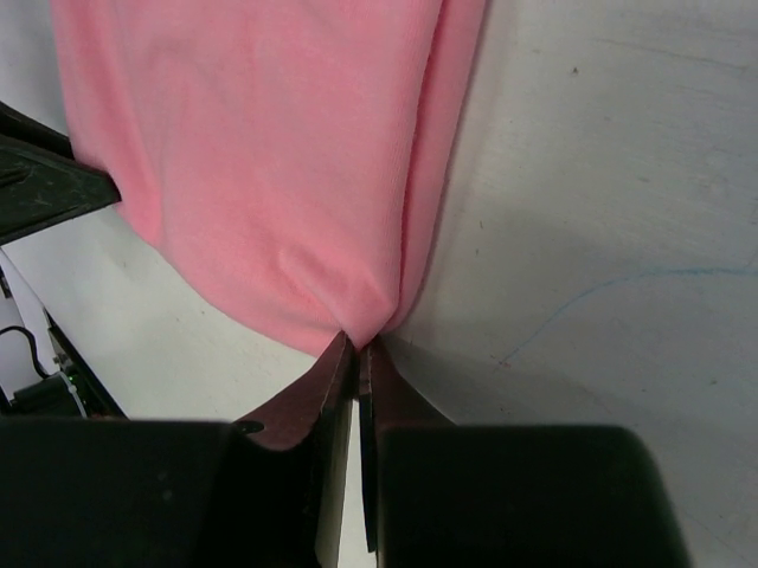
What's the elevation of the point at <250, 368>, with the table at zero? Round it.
0 centimetres
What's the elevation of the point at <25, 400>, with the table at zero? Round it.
6 centimetres
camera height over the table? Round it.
9 centimetres
